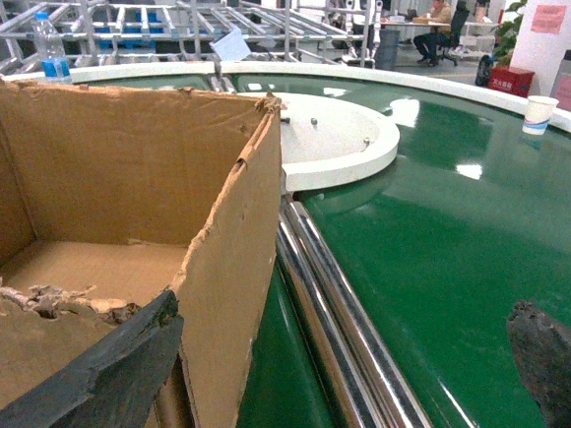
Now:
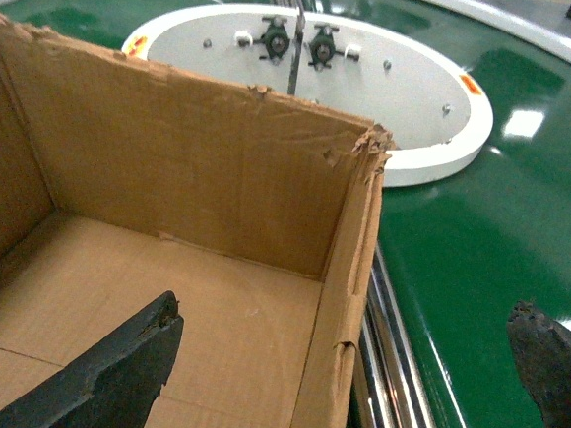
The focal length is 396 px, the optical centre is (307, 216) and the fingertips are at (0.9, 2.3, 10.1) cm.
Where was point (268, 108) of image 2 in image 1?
[194, 102]
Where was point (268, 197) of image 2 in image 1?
[207, 177]
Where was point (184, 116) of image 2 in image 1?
[135, 123]
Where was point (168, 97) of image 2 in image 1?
[122, 110]
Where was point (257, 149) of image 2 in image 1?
[192, 137]
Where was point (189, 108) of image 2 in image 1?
[138, 115]
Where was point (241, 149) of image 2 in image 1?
[180, 140]
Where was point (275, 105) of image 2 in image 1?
[198, 99]
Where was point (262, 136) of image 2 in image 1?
[194, 125]
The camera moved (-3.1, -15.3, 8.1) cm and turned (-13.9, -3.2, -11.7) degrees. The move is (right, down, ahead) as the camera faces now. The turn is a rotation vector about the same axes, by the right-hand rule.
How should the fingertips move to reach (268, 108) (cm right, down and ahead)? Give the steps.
In image 1: (194, 102)
Lens distortion: small
With the camera's turn undone = (194, 102) rotated by (13.9, 3.2, 11.7) degrees = (244, -31)
Shift in y = -31 - 108 = -139 px
Pixels from centre = -31 - 216 = -247 px
Depth = (focal length * move down - pixels from centre * move ahead) / shift = (396 * (-15.3) - (-247) * 8.1) / (-139) = (-6058.8 - (-2000.7)) / (-139) = -4058.1 / (-139) = 29.2 cm
Right of the camera = (x - centre x) * depth / focal length = (268 - 307) * 29.2 / 396 = -2.9 cm
Down from the camera = (y - centre y) * depth / focal length = (108 - 216) * 29.2 / 396 = -8.0 cm
Offset = (right, down, depth) - fingertips = (-2.9, -8.0, 29.2) - (0.9, 2.3, 10.1) = (-3.8, -10.3, 19.1) cm
Would the fingertips close on that exact spot? no
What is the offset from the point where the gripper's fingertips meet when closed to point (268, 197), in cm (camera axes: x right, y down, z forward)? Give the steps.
In image 1: (207, 177)
Lens distortion: small
With the camera's turn undone = (207, 177) rotated by (13.9, 3.2, 11.7) degrees = (245, 59)
Shift in y = 59 - 197 = -138 px
Pixels from centre = 59 - 216 = -157 px
Depth = (focal length * move down - pixels from centre * move ahead) / shift = (396 * (-15.3) - (-157) * 8.1) / (-138) = (-6058.8 - (-1271.7)) / (-138) = -4787.1 / (-138) = 34.7 cm
Right of the camera = (x - centre x) * depth / focal length = (268 - 307) * 34.7 / 396 = -3.4 cm
Down from the camera = (y - centre y) * depth / focal length = (197 - 216) * 34.7 / 396 = -1.7 cm
Offset = (right, down, depth) - fingertips = (-3.4, -1.7, 34.7) - (0.9, 2.3, 10.1) = (-4.3, -4.0, 24.6) cm
Would the fingertips close on that exact spot? no
